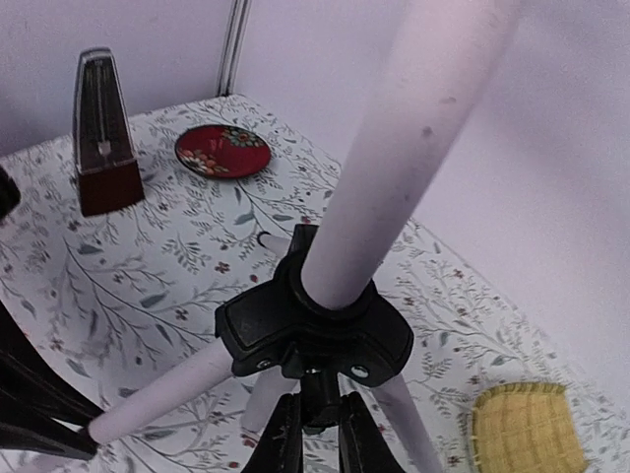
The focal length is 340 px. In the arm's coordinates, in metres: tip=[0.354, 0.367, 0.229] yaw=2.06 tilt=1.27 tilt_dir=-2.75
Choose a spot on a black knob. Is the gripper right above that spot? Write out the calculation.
Black knob: at (322, 394)
Where the gripper would land: (253, 472)
Error right in the picture ~ -0.003 m
Error up in the picture ~ -0.001 m
Picture right, in the arm's axes = (cos(yaw), sin(yaw)) = (cos(2.06), sin(2.06)) = (-0.470, 0.883)
Picture up, in the arm's axes = (-sin(yaw), cos(yaw)) = (-0.883, -0.470)
Move = error right * picture right + error up * picture up = -0.003 * (-0.470, 0.883) + (-0.001) * (-0.883, -0.470) = (0.002, -0.002) m
Goal = tip + move = (0.354, 0.367) + (0.002, -0.002) = (0.356, 0.365) m
Distance to move = sqrt(0.002**2 + (-0.002)**2) = 0.003 m
Lined up (within 0.02 m)? 0.003 < 0.02, so yes
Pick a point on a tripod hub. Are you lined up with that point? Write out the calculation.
Tripod hub: at (315, 330)
Where the gripper would land: (253, 472)
Error right in the picture ~ -0.007 m, ignoring height (the point only appears right of the landing spot because of the viewpoint)
Error up in the picture ~ 0.014 m
Picture right, in the arm's axes = (cos(yaw), sin(yaw)) = (cos(2.06), sin(2.06)) = (-0.470, 0.883)
Picture up, in the arm's axes = (-sin(yaw), cos(yaw)) = (-0.883, -0.470)
Move = error right * picture right + error up * picture up = -0.007 * (-0.470, 0.883) + 0.014 * (-0.883, -0.470) = (-0.009, -0.013) m
Goal = tip + move = (0.354, 0.367) + (-0.009, -0.013) = (0.345, 0.354) m
Distance to move = sqrt((-0.009)**2 + (-0.013)**2) = 0.016 m
Lined up (within 0.02 m)? 0.016 < 0.02, so yes
